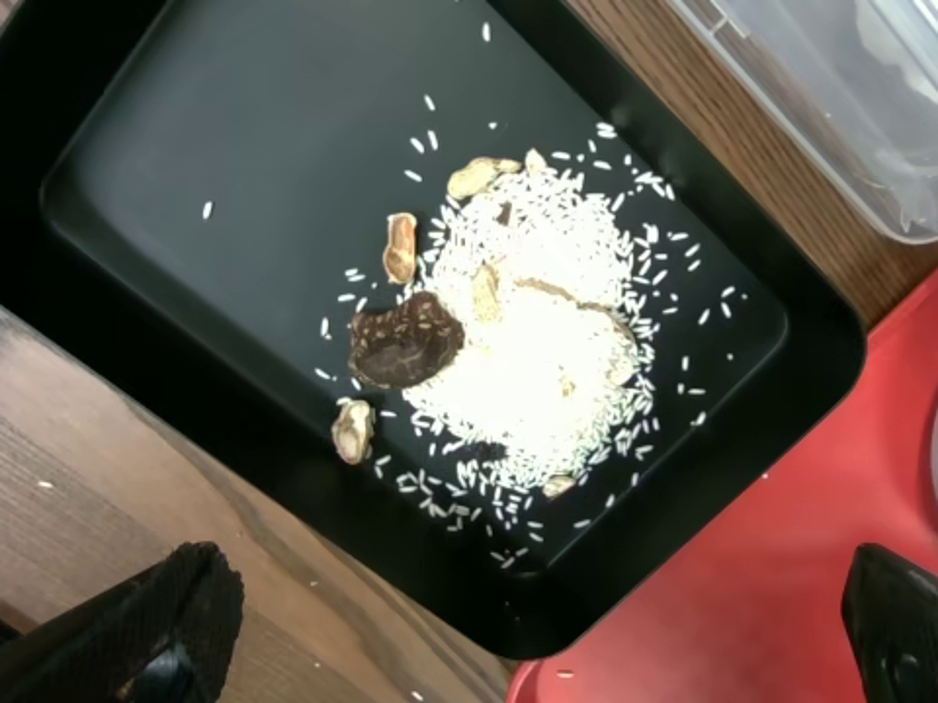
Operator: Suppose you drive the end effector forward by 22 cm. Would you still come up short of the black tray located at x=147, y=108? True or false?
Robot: False.
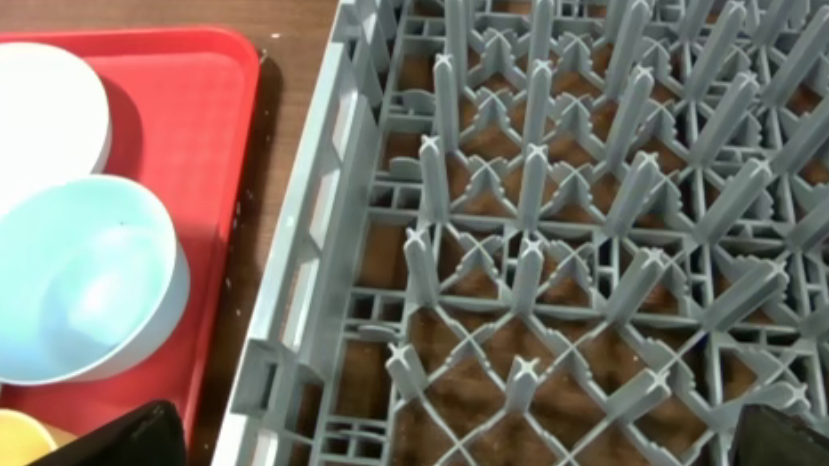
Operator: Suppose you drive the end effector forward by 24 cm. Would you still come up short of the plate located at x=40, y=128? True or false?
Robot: True.
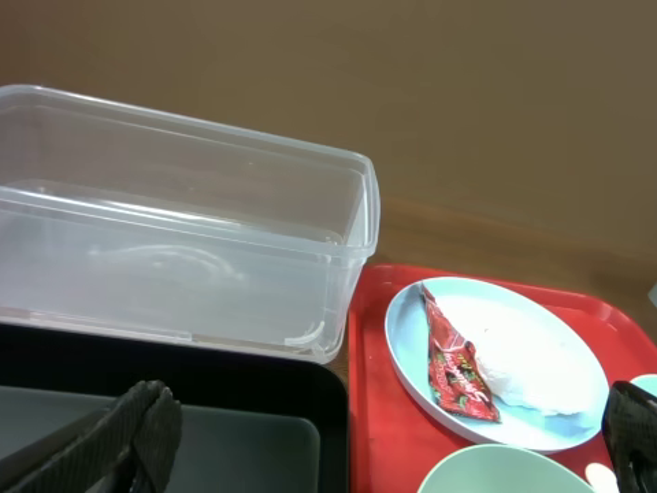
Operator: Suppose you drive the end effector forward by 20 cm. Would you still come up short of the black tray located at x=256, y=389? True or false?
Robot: False.
